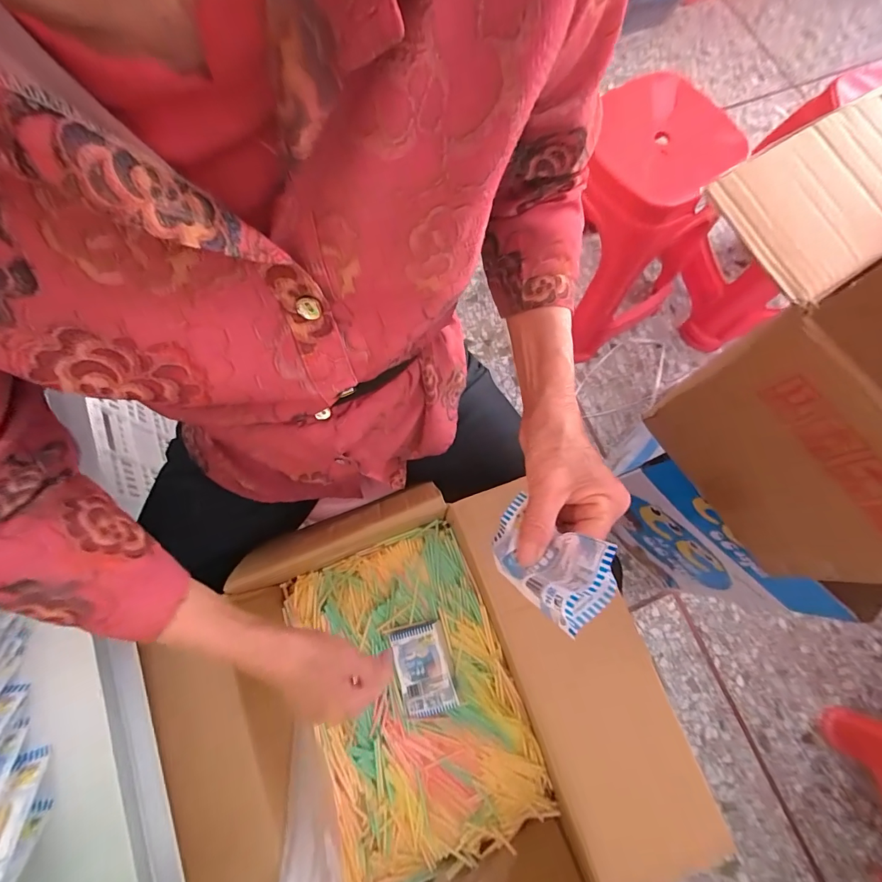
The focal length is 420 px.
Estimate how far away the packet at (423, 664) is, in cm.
55.2
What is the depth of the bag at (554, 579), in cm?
27.4
